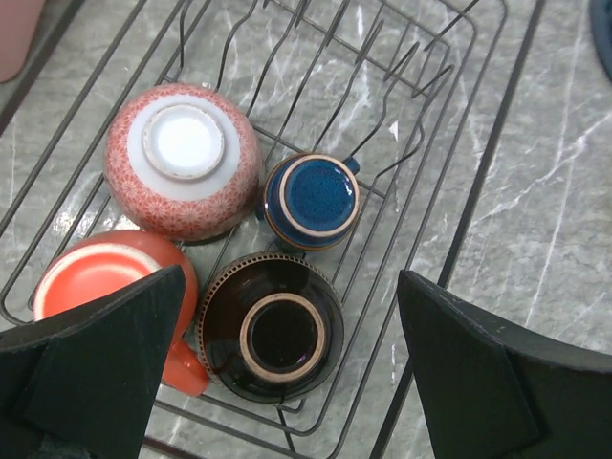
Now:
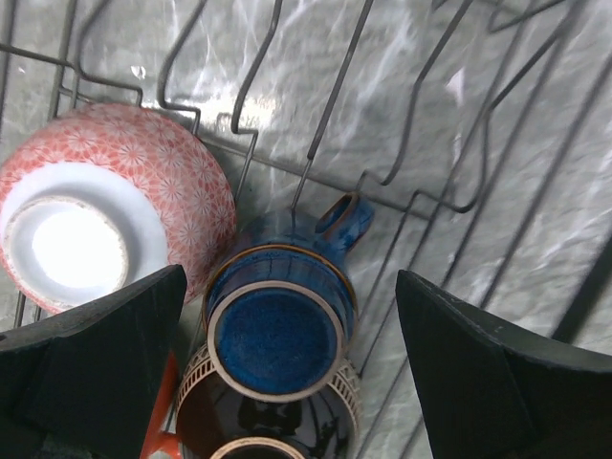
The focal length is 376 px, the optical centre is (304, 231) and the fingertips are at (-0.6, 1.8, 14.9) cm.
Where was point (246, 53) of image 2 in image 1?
[275, 89]
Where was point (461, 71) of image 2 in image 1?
[396, 122]
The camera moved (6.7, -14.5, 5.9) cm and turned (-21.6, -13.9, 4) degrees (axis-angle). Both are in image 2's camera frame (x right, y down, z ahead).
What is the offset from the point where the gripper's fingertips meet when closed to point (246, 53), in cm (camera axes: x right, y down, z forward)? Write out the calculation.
Same point in image 1: (275, 89)
Lens distortion: small
Corrected for the turn = (275, 89) rotated by (21.6, 13.9, -4) degrees = (354, -114)
Shift in y = -114 - 53 = -167 px
Pixels from centre = -114 - 231 = -345 px
Depth = (focal length * move down - pixels from centre * move ahead) / shift = (376 * (-14.5) - (-345) * 5.9) / (-167) = (-5452 - (-2035.5)) / (-167) = -3416.5 / (-167) = 20.5 cm
Right of the camera ~ -3.2 cm
Down from the camera ~ -9.8 cm
From the fingertips = (right, down, depth) - fingertips = (-3.2, -9.8, 20.5) - (-0.6, 1.8, 14.9) = (-2.6, -11.6, 5.6) cm
Between the fingers? no
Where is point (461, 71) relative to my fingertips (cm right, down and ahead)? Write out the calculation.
Same point in image 1: (396, 122)
Lens distortion: small
Corrected for the turn = (396, 122) rotated by (21.6, 13.9, -4) degrees = (521, -99)
Shift in y = -99 - 71 = -170 px
Pixels from centre = -99 - 231 = -330 px
Depth = (focal length * move down - pixels from centre * move ahead) / shift = (376 * (-14.5) - (-330) * 5.9) / (-170) = (-5452 - (-1947)) / (-170) = -3505 / (-170) = 20.6 cm
Right of the camera ~ 8.7 cm
Down from the camera ~ -8.9 cm
From the fingertips = (right, down, depth) - fingertips = (8.7, -8.9, 20.6) - (-0.6, 1.8, 14.9) = (9.3, -10.7, 5.7) cm
Between the fingers? no
